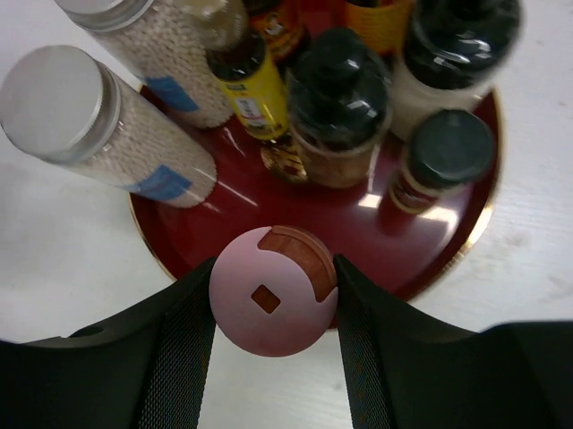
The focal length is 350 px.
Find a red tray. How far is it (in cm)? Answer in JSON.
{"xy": [403, 250], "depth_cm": 27.3}
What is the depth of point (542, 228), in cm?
26.3
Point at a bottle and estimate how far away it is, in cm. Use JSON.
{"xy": [460, 42], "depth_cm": 17.4}
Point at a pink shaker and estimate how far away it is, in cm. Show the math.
Location: (273, 290)
Opposite edges: (273, 226), (273, 356)
Size in pixels = 356 − 226 = 130 px
Real size ≈ 4.3 cm
Distance = focal length × real size ÷ size in pixels = 350 × 4.3 ÷ 130 = 11.6 cm
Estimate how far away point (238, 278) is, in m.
0.11
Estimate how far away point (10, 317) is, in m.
0.33
